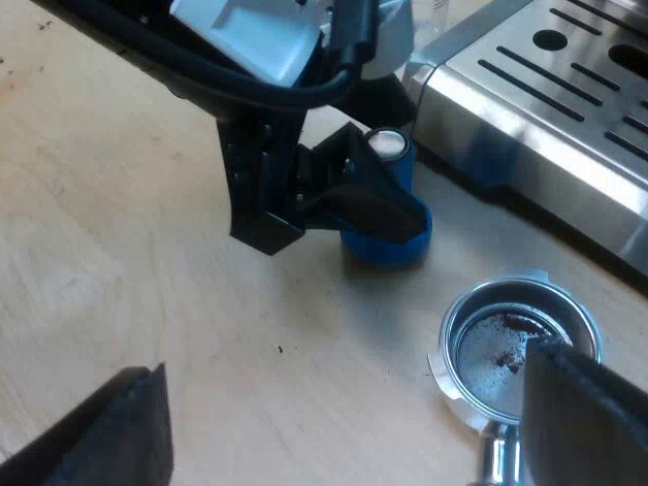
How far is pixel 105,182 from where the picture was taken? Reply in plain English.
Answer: Estimated at 391 millimetres.
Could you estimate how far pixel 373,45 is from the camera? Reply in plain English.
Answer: 204 millimetres from the camera.
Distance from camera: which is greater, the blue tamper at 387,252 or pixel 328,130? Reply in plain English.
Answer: Pixel 328,130 is more distant.
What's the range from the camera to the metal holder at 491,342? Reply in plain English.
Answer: Approximately 257 millimetres.
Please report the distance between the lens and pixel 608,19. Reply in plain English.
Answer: I'd estimate 359 millimetres.
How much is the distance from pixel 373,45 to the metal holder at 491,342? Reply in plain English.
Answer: It's about 128 millimetres.
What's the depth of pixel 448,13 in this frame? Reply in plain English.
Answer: Looks like 464 millimetres.
